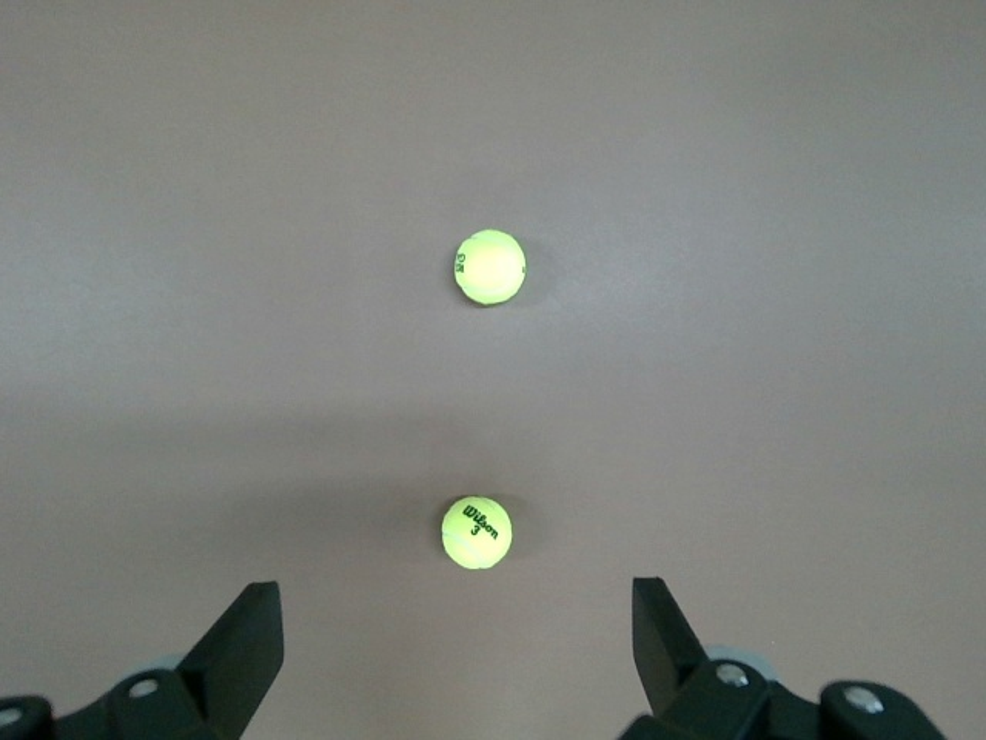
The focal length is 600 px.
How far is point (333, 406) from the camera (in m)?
0.602
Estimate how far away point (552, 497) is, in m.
0.610
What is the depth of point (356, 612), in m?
0.617
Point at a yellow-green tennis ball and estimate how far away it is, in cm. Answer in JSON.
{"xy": [478, 532], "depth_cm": 54.7}
